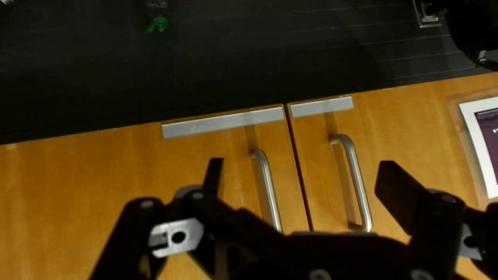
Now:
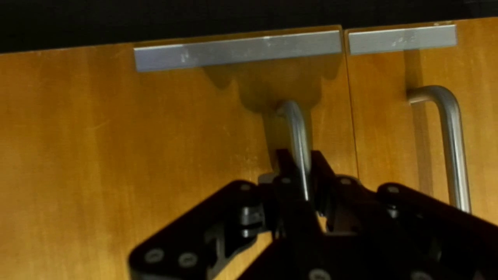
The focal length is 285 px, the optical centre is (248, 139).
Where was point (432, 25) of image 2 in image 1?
[338, 97]
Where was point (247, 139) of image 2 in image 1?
[234, 175]
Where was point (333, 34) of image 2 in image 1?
[281, 106]
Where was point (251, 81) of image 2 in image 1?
[234, 138]
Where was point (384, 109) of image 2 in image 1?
[316, 149]
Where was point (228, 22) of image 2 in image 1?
[201, 84]
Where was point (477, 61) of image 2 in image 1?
[367, 116]
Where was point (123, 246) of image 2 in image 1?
hidden
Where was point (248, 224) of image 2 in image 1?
on the gripper
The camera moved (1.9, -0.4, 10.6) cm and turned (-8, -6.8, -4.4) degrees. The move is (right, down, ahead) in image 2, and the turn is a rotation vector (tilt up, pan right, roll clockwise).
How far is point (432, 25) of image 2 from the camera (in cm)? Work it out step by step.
In image 1: (338, 97)
Lens distortion: small
Without the rotation = (338, 97) rotated by (8, 6.8, 4.4) degrees = (385, 61)
Shift in x = 385 - 432 = -47 px
Pixels from centre = 385 - 248 = 137 px
Depth = (focal length · move right - pixels from centre · move ahead) / shift = (285 · 1.9 - 137 · 10.6) / (-47) = (541.5 - 1452.2) / (-47) = -910.7 / (-47) = 19.4 cm
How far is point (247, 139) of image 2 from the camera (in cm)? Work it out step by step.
In image 1: (234, 175)
Lens distortion: small
Without the rotation = (234, 175) rotated by (8, 6.8, 4.4) degrees = (267, 135)
Shift in x = 267 - 247 = 20 px
Pixels from centre = 267 - 248 = 19 px
Depth = (focal length · move right - pixels from centre · move ahead) / shift = (285 · 1.9 - 19 · 10.6) / 20 = (541.5 - 201.4) / 20 = 340.1 / 20 = 17.0 cm
